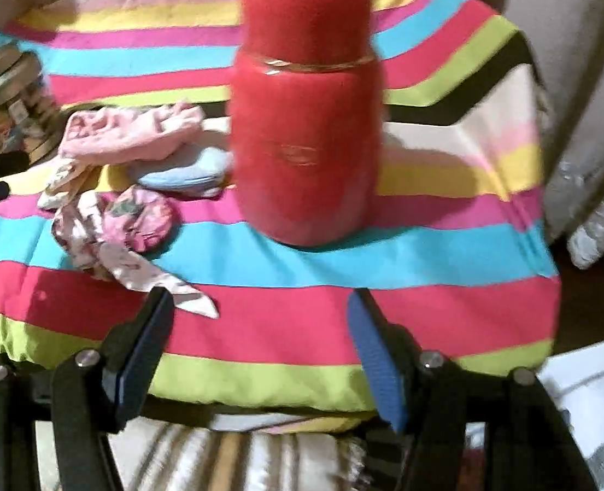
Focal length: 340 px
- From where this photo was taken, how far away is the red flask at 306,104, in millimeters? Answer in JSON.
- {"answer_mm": 189}
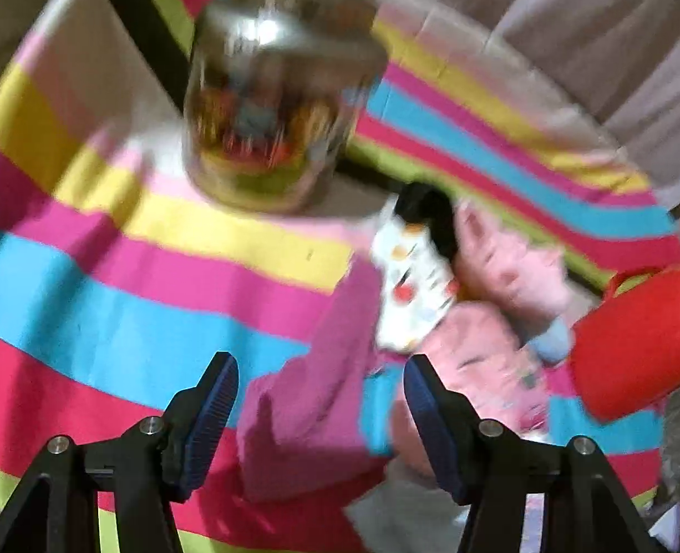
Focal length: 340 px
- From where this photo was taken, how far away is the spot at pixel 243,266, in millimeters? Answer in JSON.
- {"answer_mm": 224}
